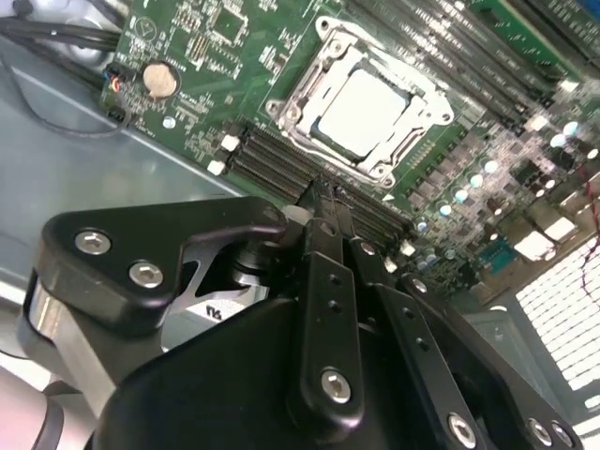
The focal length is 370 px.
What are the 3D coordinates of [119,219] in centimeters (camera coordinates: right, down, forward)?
(-3.8, -0.1, 7.9)

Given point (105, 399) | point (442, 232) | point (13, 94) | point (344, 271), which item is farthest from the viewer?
point (442, 232)

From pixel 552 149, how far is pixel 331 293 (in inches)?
9.17

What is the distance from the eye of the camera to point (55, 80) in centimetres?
23.4

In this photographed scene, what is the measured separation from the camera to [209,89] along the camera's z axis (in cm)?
23.1

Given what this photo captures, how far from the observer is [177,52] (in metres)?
0.220

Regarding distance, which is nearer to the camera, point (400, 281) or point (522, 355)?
point (400, 281)

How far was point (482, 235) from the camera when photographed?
0.926 feet

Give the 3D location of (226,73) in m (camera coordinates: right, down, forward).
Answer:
(-0.044, -0.091, 0.225)

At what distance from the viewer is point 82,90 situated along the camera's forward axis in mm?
241

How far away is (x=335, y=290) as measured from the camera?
0.088 metres

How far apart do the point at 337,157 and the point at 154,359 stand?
0.204m

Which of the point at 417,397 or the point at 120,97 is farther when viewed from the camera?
the point at 120,97

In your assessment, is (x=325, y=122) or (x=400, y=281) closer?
(x=400, y=281)

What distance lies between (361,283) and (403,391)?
1.40 inches

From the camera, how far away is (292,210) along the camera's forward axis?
0.130 meters

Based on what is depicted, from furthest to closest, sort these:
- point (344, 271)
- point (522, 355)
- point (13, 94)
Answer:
point (522, 355), point (13, 94), point (344, 271)

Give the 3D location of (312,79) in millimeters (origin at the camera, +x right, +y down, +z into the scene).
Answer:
(9, -85, 219)

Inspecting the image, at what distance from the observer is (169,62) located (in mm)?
223

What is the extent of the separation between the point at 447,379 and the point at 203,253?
61 millimetres

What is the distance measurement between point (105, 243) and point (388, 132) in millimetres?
198

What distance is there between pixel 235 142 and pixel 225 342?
0.180m

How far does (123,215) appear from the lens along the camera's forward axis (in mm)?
80
